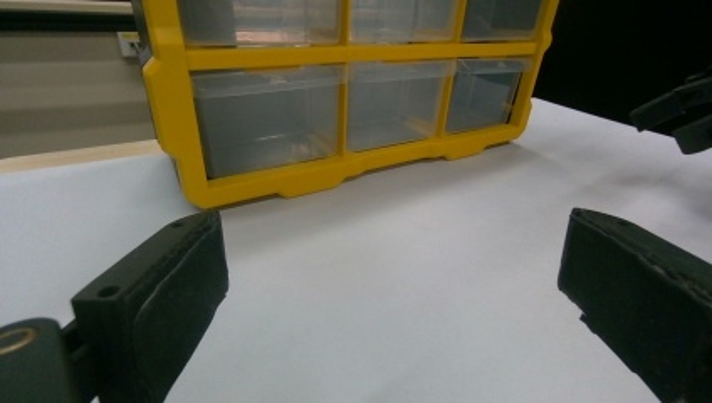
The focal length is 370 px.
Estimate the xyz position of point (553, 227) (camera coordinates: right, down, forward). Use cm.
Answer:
(16.3, 2.1, 30.1)

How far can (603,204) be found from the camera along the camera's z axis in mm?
342

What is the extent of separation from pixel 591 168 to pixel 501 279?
0.257 metres

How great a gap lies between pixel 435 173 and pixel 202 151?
0.730 ft

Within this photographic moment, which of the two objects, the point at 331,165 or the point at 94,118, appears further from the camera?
the point at 94,118

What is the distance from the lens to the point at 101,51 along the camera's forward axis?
3.350ft

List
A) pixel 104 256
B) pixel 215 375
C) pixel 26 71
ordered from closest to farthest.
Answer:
1. pixel 215 375
2. pixel 104 256
3. pixel 26 71

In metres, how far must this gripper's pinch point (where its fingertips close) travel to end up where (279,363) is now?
0.109

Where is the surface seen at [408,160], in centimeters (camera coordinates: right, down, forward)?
(5.4, -4.3, 37.7)

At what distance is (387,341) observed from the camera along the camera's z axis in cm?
19.5

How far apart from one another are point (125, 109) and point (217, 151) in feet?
3.472

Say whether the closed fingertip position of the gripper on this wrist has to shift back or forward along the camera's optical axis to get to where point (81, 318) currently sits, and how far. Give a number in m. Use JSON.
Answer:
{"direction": "back", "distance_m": 0.055}

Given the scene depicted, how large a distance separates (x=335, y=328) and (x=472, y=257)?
0.384 ft

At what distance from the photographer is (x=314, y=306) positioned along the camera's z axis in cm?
21.4

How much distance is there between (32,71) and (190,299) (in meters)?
1.258

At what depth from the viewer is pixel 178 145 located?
0.814 feet

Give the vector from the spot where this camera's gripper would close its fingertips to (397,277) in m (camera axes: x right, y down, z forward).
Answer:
(0.017, 0.042, 0.125)

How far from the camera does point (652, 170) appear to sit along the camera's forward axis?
0.415m

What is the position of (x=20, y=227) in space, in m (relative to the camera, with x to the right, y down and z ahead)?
(-0.241, 0.018, 0.259)

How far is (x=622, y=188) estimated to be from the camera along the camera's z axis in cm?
37.2

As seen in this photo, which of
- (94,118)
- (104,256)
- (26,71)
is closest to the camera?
(104,256)

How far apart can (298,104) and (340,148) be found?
58 millimetres

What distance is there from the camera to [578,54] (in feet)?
3.367

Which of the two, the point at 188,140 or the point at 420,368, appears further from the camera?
the point at 188,140

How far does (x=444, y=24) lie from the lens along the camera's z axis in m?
0.332

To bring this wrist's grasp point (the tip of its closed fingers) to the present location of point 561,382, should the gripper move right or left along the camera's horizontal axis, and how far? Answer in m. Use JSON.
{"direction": "right", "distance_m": 0.093}
